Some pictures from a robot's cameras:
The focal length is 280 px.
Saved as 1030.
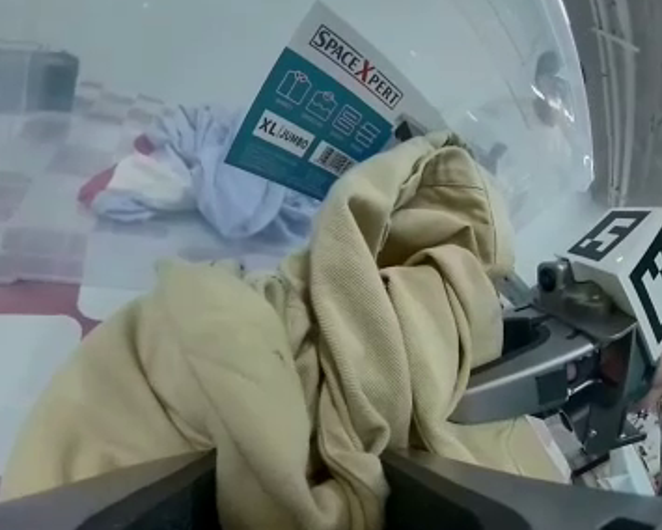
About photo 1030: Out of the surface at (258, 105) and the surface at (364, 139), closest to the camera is the surface at (258, 105).
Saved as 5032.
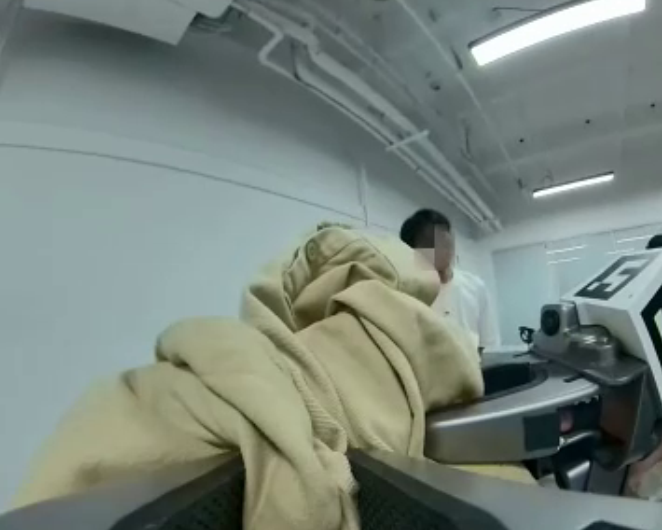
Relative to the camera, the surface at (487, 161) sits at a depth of 4.292 m.
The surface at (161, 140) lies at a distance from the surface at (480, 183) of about 4.838 m.
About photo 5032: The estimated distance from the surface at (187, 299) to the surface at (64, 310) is 0.546 m.
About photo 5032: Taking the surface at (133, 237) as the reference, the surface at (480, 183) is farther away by 3.554 m.
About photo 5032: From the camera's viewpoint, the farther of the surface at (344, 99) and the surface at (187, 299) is the surface at (344, 99).
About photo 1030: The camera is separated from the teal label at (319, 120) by 0.151 m.
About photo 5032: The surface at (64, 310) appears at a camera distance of 0.809 m.
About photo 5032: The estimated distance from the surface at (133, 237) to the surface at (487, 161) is 4.911 m.
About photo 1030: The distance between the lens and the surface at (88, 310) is 0.139 m.
